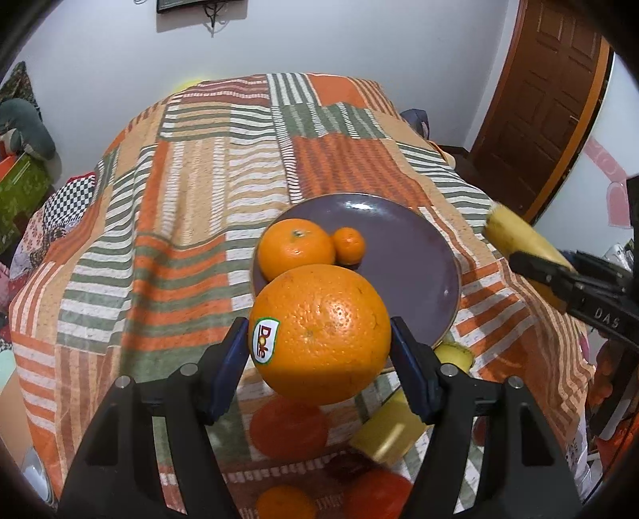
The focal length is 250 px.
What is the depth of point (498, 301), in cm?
21.7
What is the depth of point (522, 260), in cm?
13.5
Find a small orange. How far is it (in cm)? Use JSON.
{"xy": [294, 242], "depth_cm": 18.8}
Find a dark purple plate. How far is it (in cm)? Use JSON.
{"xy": [409, 262], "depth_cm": 23.7}
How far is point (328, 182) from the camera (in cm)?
30.5
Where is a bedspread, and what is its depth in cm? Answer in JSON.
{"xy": [140, 283], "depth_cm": 17.3}
